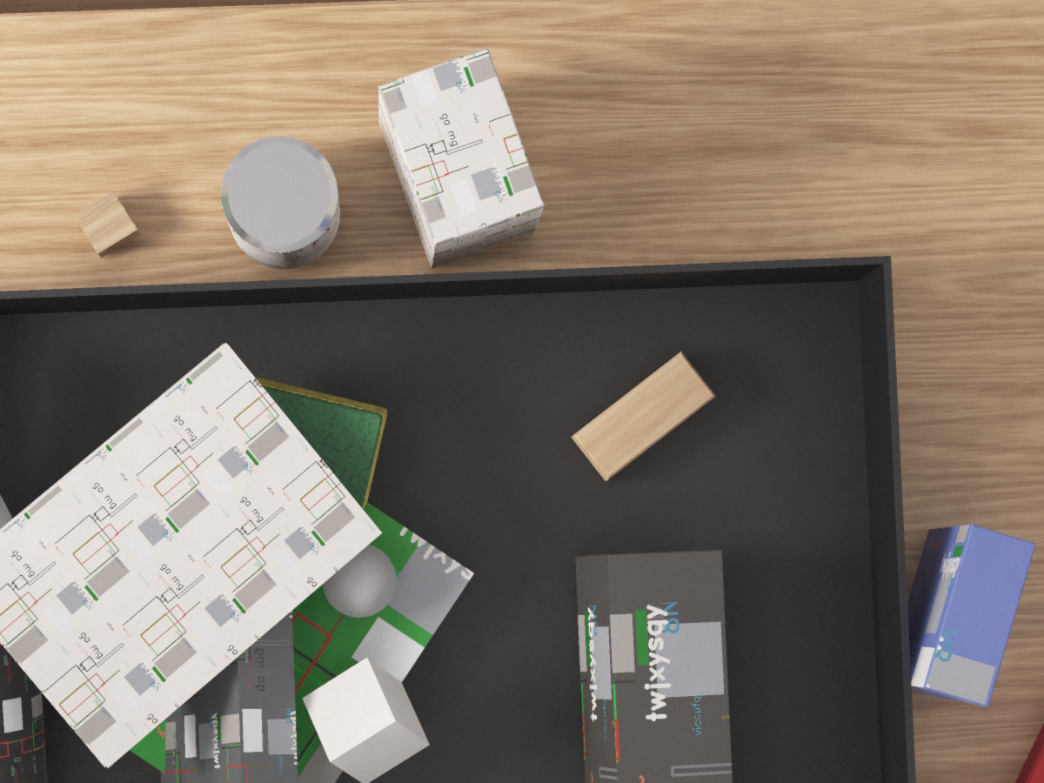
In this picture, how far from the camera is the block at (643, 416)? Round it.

about 2.3 metres

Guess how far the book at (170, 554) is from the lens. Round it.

about 2.1 metres

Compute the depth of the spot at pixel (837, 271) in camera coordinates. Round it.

about 2.2 metres

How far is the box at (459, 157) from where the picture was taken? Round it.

about 2.1 metres

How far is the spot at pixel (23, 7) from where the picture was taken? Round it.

about 3.0 metres

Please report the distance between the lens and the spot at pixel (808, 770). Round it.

about 2.3 metres

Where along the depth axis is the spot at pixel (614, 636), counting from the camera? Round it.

about 2.2 metres

